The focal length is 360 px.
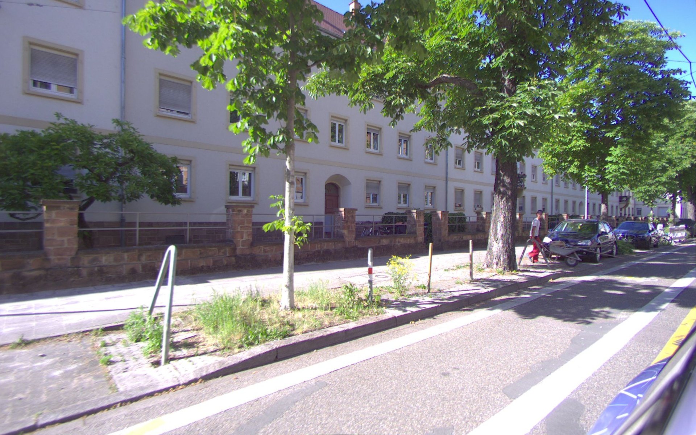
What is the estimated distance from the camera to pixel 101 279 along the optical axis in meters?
7.08

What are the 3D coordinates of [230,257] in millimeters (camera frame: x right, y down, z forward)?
(-2756, 1036, 8788)

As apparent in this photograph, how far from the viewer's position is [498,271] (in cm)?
878

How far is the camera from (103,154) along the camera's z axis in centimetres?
1051

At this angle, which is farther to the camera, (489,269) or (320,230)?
(320,230)

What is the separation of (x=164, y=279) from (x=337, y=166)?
487 inches

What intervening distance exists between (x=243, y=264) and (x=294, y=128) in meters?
4.56

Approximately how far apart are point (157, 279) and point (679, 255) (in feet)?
62.9

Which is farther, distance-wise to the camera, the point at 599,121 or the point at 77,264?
the point at 599,121

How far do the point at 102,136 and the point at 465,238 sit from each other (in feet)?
45.3

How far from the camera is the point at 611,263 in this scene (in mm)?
12214

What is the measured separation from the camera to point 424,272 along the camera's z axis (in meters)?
9.23

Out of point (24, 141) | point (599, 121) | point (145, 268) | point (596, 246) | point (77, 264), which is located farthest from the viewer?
point (599, 121)

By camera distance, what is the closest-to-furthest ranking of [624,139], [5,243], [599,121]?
[5,243]
[624,139]
[599,121]

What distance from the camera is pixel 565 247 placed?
11.4 m

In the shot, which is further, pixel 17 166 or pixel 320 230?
pixel 320 230

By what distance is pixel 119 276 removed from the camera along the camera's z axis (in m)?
7.29

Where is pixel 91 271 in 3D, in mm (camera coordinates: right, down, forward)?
(-4884, 1083, 6975)

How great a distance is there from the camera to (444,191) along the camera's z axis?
25163 millimetres

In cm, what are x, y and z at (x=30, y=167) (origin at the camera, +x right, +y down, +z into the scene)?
(-709, -101, 815)

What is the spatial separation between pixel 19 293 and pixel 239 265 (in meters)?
4.05

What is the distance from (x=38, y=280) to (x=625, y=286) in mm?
11776

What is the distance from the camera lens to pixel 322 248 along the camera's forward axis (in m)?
10.7
